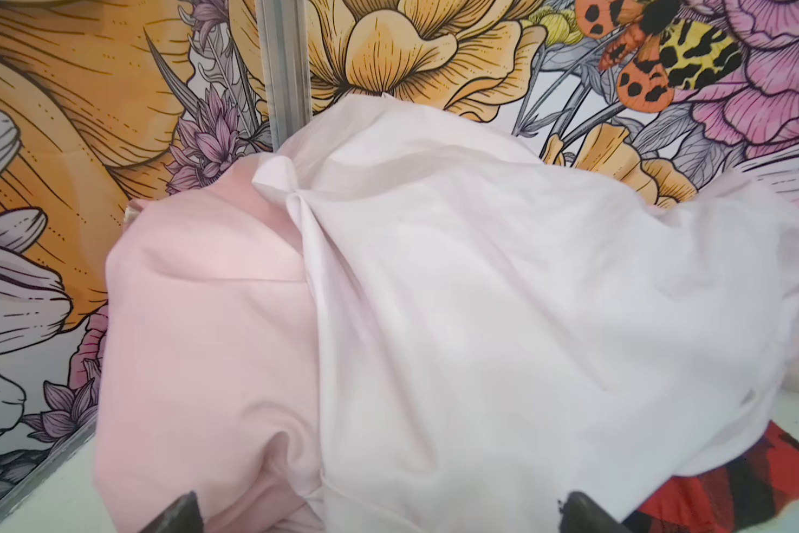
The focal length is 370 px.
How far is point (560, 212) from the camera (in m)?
0.177
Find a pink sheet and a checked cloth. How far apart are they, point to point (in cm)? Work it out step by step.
Pink sheet: at (495, 333), depth ≈ 14.0 cm
Checked cloth: at (720, 502), depth ≈ 17.6 cm
Gap in the image plane ≈ 14.3 cm
Depth gap = 17.6 − 14.0 = 3.6 cm
Straight-line distance = √(gap in the image plane² + depth gap²) = √(14.3² + 3.6²) = 14.7 cm
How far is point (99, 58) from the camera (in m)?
0.247
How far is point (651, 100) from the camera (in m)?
0.350
